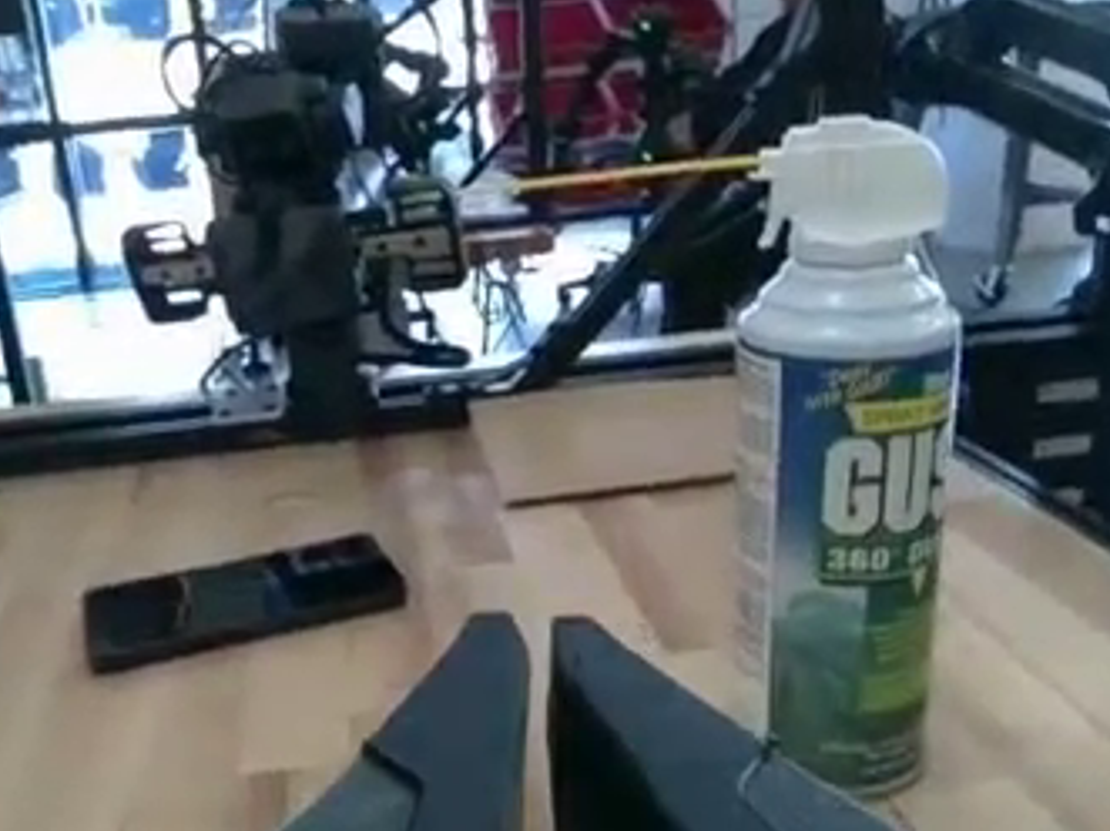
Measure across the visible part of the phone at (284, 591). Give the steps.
Actual size ≈ 14.4 cm
Edge pixels: (83, 635), (398, 567)
Apparent size = sqrt((398 - 83)^2 + (635 - 567)^2) = 322 px
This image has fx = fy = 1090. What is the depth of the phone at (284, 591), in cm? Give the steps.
Depth = focal length * actual size / apparent size = 1090 * 14.4 / 322 = 48.7 cm
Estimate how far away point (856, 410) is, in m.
0.29
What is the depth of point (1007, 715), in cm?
38.2
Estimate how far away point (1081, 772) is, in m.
0.35
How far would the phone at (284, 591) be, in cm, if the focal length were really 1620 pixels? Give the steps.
Depth = focal length * actual size / apparent size = 1620 * 14.4 / 322 = 72.4 cm
